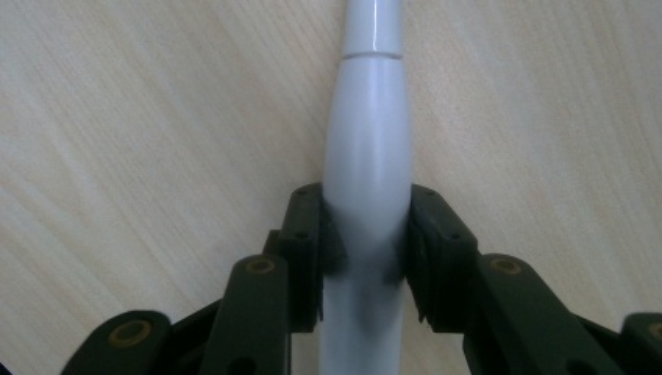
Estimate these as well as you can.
Q: Is the pale wood-grain tabletop located at (141,117) more remote from the camera than the white electric toothbrush handle located at (367,180)?
[A] No [B] Yes
A: B
Q: So how far away from us is the spot at (353,108) in this picture?
[A] 0.052 meters [B] 0.078 meters
A: B
Q: Say which is nearer to the lens: the spot at (505,125) or the spot at (483,292).
[A] the spot at (505,125) [B] the spot at (483,292)
A: B
Q: Compare the spot at (481,110) with the spot at (486,275): which one is closer to the camera?
[A] the spot at (486,275) [B] the spot at (481,110)
A: A
Q: The spot at (202,66) — depth?
[A] 0.150 meters [B] 0.100 meters
A: B
Q: Along the viewing direction, how far away is the spot at (526,208)?
[A] 0.110 meters [B] 0.056 meters
A: A
